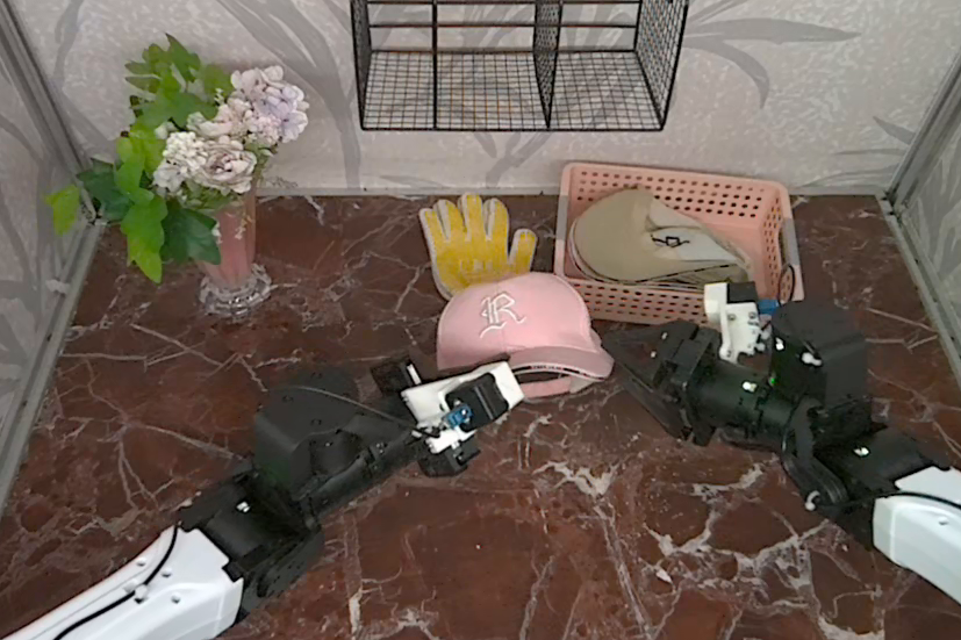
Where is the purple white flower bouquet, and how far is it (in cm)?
(199, 138), 85.2 cm
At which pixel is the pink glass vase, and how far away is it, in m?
(236, 287), 1.086 m
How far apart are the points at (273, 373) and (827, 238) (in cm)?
77.3
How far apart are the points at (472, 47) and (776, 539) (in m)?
0.679
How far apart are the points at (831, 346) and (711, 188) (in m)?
0.573
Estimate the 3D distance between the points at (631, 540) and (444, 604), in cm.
20.9
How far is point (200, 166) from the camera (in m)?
0.847
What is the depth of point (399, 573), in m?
0.884
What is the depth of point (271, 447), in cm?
54.7
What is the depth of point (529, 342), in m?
0.761
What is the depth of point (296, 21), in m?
1.055
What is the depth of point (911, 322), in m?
1.091
